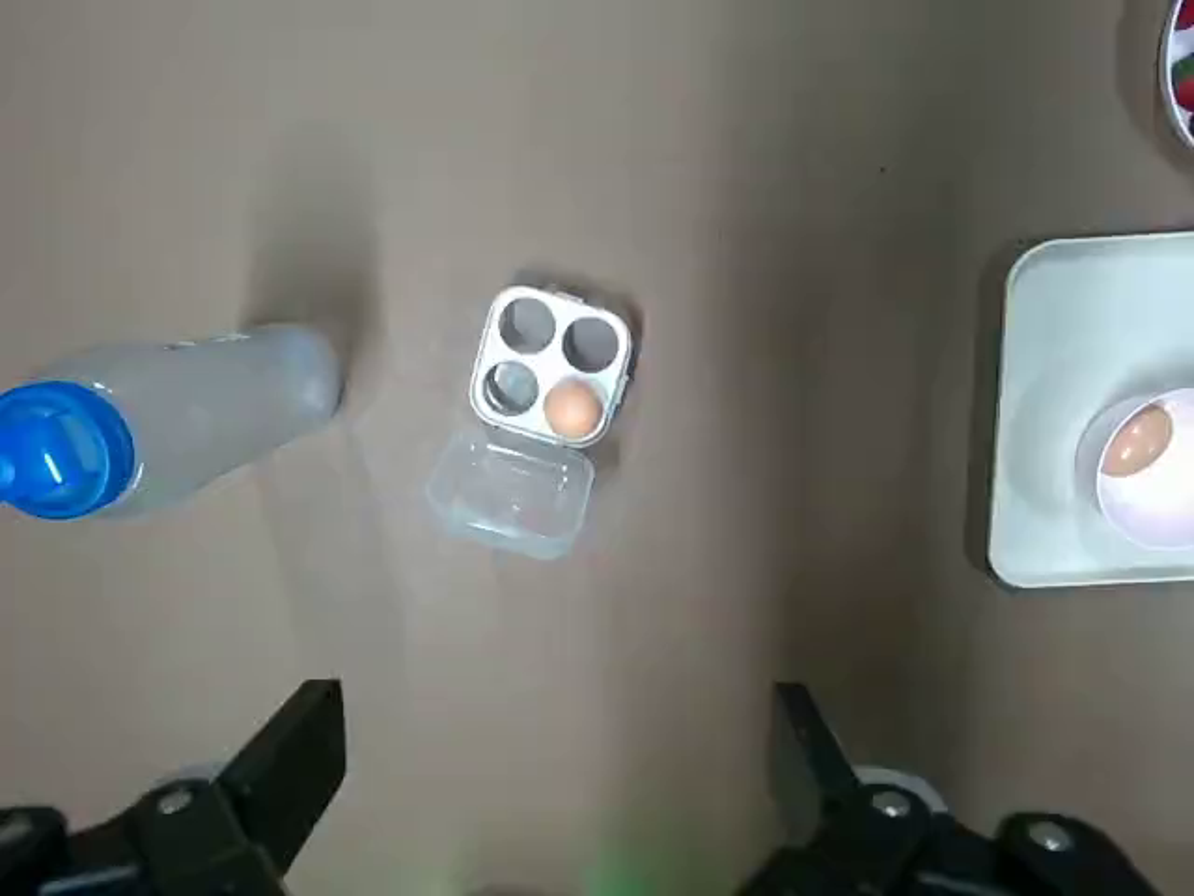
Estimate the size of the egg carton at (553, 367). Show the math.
Real size ≈ 10.9 cm
Edge pixels: (480, 346), (626, 388)
Size in the image = √((626 − 480)² + (388 − 346)²) = 152 px
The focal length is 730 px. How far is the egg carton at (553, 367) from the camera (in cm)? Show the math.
Distance = focal length × real size / size in the image = 730 × 10.9 / 152 = 52.3 cm
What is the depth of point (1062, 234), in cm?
52.1
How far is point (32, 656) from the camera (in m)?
0.616
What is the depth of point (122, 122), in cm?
51.8
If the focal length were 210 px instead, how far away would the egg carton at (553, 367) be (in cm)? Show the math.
Distance = focal length × real size / size in the image = 210 × 10.9 / 152 = 15.1 cm
